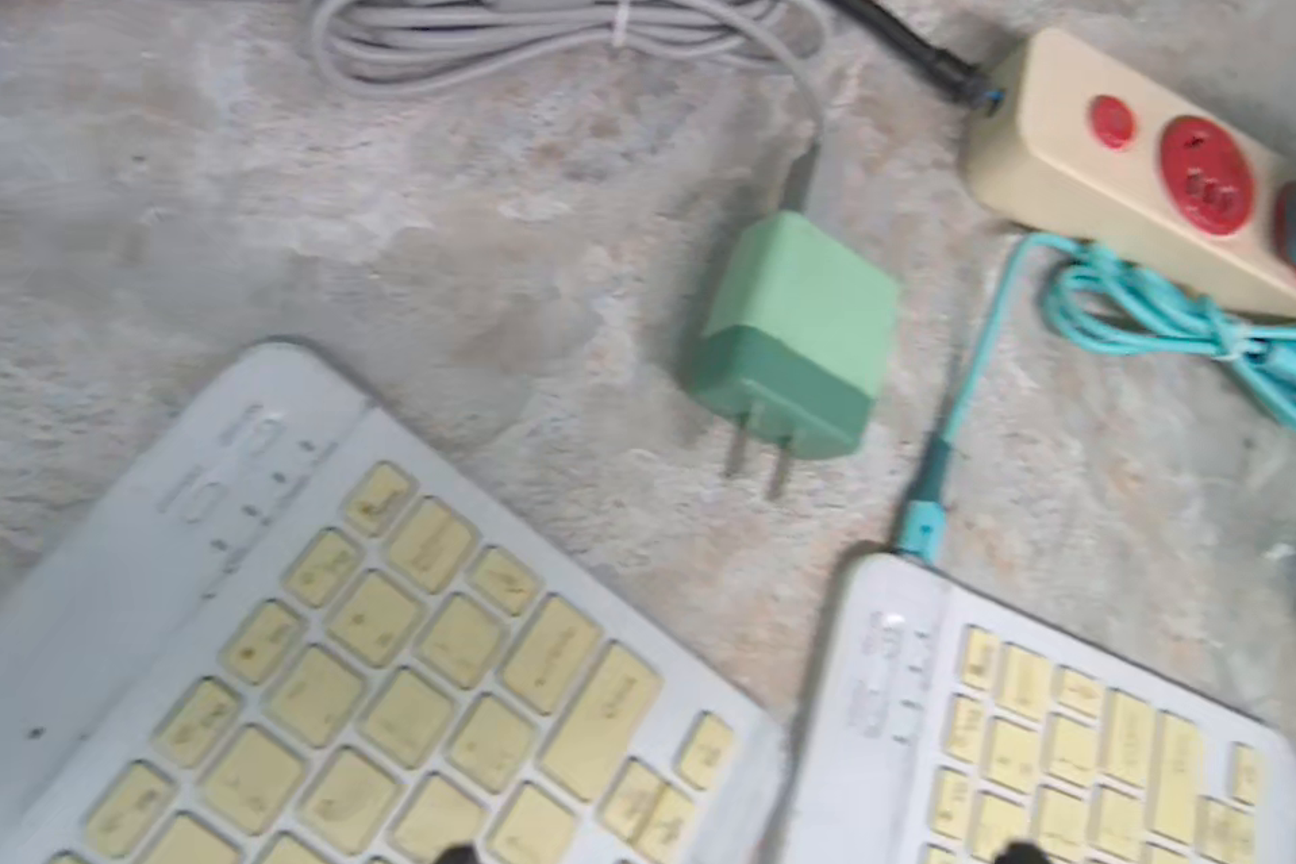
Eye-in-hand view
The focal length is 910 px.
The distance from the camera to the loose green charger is 214 millimeters.
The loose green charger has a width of 46 millimeters.
